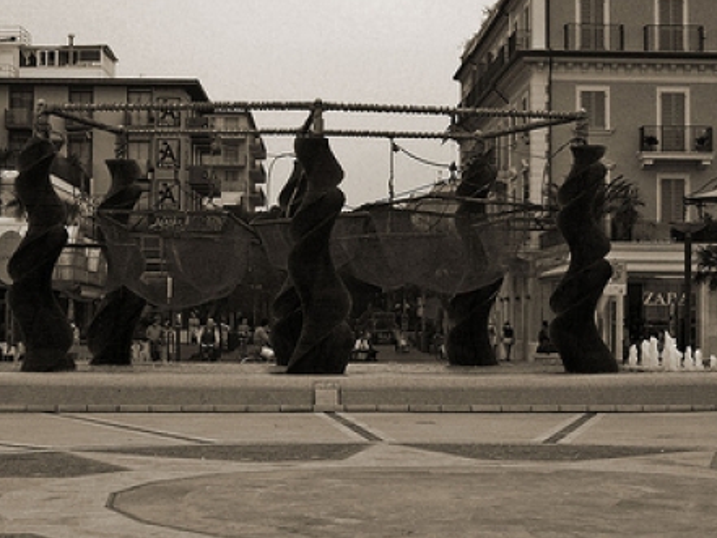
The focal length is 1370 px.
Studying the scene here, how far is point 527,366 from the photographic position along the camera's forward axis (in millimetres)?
29678

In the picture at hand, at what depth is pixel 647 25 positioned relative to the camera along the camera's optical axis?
56.6 meters

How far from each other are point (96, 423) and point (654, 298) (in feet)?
108

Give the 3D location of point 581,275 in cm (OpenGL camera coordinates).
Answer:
(403, -12, -2492)

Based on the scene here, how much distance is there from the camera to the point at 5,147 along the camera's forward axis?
258 feet

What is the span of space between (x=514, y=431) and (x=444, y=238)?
7.47 metres

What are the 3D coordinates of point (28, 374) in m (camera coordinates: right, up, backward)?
(-5.53, -1.77, -22.94)

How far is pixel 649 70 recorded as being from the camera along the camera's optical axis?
185ft

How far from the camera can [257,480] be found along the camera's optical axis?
13.3 metres

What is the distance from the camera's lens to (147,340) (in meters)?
39.2

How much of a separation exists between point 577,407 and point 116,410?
7644mm

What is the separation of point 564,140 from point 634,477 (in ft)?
146

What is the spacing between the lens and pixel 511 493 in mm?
12316

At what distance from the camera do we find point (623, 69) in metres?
56.6

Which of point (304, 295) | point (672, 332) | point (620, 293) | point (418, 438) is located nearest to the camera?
point (418, 438)

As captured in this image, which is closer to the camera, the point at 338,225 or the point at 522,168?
the point at 338,225

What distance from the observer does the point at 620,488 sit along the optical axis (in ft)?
42.1

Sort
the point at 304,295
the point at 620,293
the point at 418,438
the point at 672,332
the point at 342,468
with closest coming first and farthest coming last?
the point at 342,468 → the point at 418,438 → the point at 304,295 → the point at 620,293 → the point at 672,332

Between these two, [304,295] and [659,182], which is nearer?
[304,295]

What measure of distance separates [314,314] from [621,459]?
361 inches

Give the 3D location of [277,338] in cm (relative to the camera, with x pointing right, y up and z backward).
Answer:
(-162, -139, -2735)

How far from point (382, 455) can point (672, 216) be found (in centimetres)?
4235
